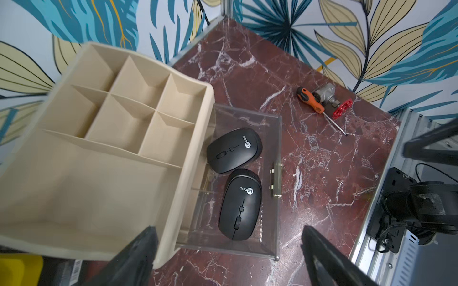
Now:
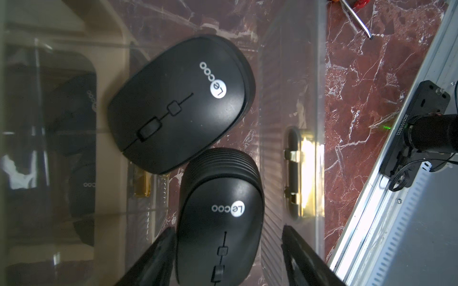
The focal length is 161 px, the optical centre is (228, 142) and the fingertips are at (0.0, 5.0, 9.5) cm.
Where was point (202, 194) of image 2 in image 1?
[236, 182]
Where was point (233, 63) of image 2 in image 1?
[254, 137]
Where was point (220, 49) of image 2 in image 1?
[250, 132]
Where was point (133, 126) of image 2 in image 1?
[215, 153]
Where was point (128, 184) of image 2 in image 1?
[203, 179]
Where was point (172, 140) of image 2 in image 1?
[228, 160]
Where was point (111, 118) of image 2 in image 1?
[208, 150]
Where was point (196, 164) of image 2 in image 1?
[234, 172]
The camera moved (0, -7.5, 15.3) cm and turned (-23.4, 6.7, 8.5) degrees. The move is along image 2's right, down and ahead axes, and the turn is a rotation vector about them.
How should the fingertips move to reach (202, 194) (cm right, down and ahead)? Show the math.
Same point in image 1: (236, 182)
Lens distortion: small
With the camera's turn undone = (236, 182) rotated by (23.4, -6.7, -8.5) degrees = (218, 115)
Shift in y = 115 - 194 = -79 px
Pixels from centre = 115 - 142 = -27 px
Depth = (focal length * move down - pixels from centre * move ahead) / shift = (161 * (-7.5) - (-27) * 15.3) / (-79) = (-1207.5 - (-413.1)) / (-79) = -794.4 / (-79) = 10.1 cm
Right of the camera ≈ -1.7 cm
Down from the camera ≈ 3.1 cm
Offset = (right, down, depth) - fingertips = (-1.7, 3.1, 10.1) - (0.0, 5.0, 9.5) = (-1.7, -1.9, 0.6) cm
Between the fingers? maybe
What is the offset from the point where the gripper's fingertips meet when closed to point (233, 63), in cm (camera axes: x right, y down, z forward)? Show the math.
Same point in image 1: (254, 137)
Lens distortion: small
With the camera's turn undone = (254, 137) rotated by (23.4, -6.7, -8.5) degrees = (230, 64)
Shift in x = 230 - 233 = -3 px, too small to triangulate
Depth ≈ 9.1 cm
Right of the camera ≈ 0.3 cm
Down from the camera ≈ -4.2 cm
Offset = (right, down, depth) - fingertips = (0.3, -4.2, 9.1) - (0.0, 5.0, 9.5) = (0.3, -9.2, -0.4) cm
Between the fingers? no
